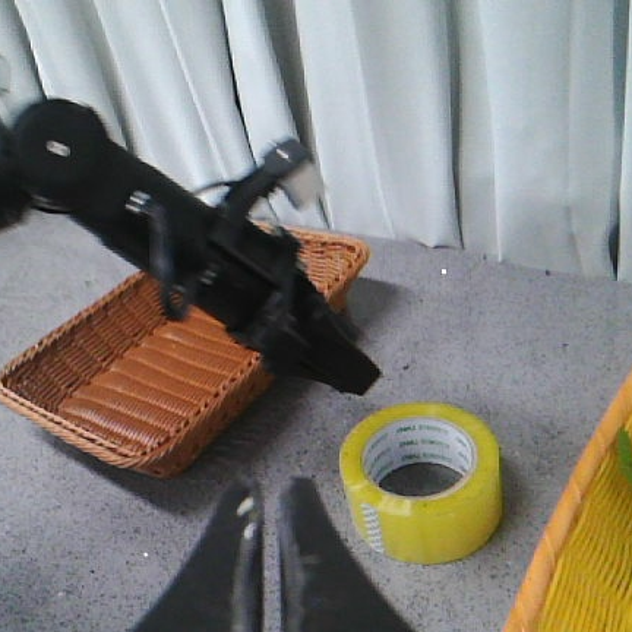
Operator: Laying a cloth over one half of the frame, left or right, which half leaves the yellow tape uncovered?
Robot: Left.
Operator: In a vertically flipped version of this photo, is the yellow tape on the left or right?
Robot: Right.
